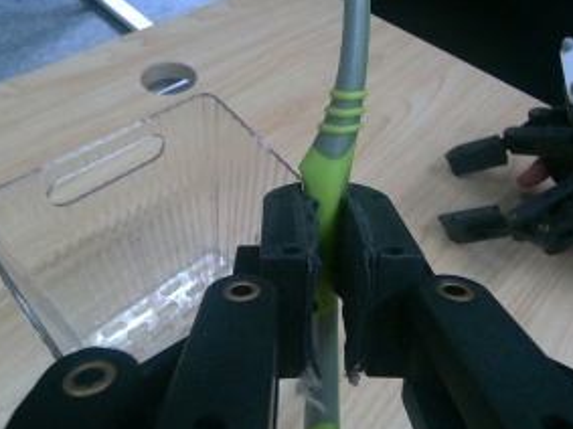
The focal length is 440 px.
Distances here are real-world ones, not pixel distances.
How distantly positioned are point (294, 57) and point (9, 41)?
4.561 feet

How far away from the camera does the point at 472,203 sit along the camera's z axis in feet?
1.099

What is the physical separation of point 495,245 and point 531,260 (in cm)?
2.6

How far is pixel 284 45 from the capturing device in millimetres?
448

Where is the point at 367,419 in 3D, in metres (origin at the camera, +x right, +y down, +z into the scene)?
(0.042, 0.108, 0.231)

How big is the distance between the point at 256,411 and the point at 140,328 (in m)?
0.218

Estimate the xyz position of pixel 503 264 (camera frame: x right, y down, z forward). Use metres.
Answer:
(0.149, 0.034, 0.303)

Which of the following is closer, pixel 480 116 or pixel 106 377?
pixel 106 377

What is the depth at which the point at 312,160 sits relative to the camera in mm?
99

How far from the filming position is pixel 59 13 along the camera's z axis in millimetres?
1536

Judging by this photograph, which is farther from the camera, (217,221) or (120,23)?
(120,23)

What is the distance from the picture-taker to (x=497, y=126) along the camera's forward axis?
39.7 centimetres

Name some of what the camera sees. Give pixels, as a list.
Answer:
- clear plastic bin (13, 243)

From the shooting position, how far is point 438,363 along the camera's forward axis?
6.5 centimetres

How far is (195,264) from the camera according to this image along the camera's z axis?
28.0cm

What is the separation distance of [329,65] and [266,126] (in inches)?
4.48

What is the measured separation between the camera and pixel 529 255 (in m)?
0.310

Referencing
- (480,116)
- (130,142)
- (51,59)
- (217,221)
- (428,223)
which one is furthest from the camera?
(51,59)
